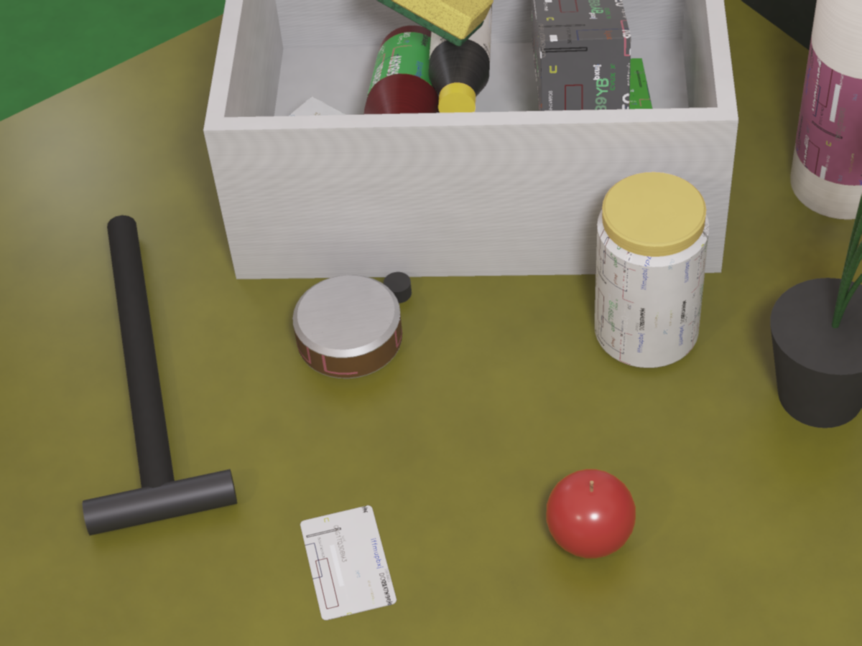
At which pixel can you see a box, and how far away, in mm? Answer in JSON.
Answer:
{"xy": [581, 54], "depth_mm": 1316}

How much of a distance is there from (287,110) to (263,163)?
0.240 m

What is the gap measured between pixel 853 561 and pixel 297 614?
39.6 cm

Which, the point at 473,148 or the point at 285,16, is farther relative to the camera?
the point at 285,16

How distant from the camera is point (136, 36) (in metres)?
2.848

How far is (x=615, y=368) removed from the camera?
4.302 feet

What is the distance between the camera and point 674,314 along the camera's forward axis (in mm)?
1258

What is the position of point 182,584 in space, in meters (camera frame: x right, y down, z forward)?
(-0.180, 0.189, 1.208)

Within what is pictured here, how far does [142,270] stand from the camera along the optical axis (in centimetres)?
138.7

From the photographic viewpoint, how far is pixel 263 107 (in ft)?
4.788

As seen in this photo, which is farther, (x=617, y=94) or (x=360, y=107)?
(x=360, y=107)

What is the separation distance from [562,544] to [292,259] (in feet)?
1.155

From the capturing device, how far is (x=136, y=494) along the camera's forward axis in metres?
1.228

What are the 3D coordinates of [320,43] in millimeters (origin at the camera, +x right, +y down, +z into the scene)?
(-104, -262, 1569)

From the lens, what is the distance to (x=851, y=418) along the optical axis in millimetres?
1262

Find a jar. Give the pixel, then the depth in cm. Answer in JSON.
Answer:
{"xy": [650, 269], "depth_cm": 121.5}

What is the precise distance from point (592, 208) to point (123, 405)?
0.400 metres

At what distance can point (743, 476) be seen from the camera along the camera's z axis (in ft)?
4.066

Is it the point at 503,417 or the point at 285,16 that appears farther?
the point at 285,16
